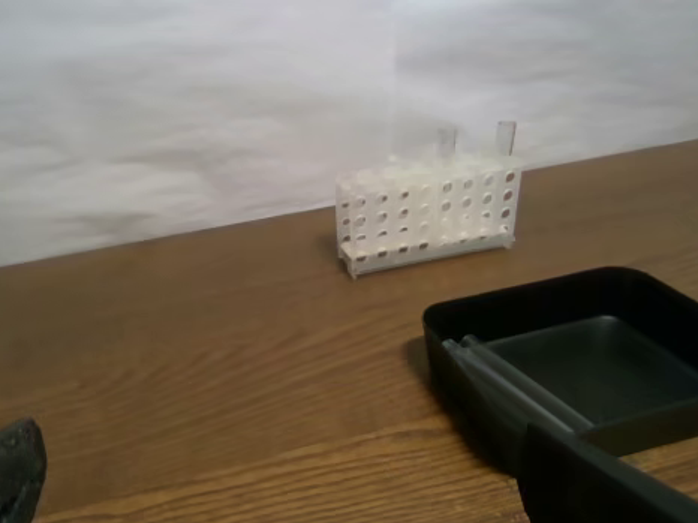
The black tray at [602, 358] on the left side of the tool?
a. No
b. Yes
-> a. No
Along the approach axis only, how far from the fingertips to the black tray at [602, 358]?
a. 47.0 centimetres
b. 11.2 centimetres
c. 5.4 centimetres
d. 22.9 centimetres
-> d. 22.9 centimetres
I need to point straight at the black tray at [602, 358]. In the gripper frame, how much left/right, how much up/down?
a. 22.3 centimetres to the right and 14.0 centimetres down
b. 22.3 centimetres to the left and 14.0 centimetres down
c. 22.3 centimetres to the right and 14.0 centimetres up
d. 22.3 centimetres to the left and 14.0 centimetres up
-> a. 22.3 centimetres to the right and 14.0 centimetres down
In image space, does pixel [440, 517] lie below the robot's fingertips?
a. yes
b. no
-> a. yes
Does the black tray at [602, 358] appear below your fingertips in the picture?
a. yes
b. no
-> b. no
